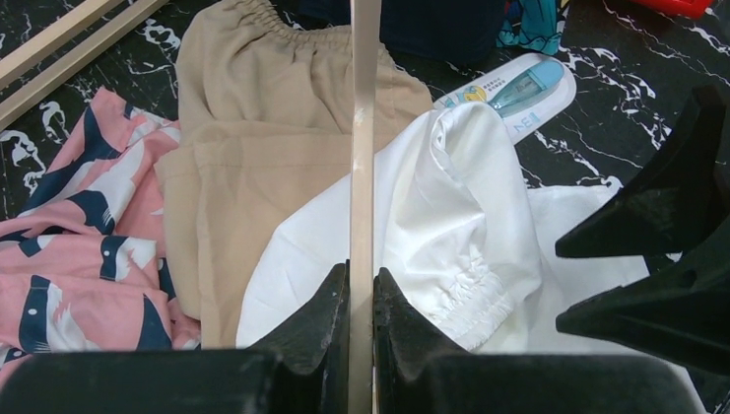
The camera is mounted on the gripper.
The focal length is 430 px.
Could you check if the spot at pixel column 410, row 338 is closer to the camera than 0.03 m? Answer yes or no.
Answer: No.
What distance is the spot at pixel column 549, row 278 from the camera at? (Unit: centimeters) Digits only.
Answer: 33.8
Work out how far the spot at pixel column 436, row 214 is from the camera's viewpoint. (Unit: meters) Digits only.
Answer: 0.285
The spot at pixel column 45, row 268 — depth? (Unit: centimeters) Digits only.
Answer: 30.2
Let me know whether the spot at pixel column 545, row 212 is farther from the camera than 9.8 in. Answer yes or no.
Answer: Yes.
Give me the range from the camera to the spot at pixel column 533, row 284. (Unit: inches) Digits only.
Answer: 11.8
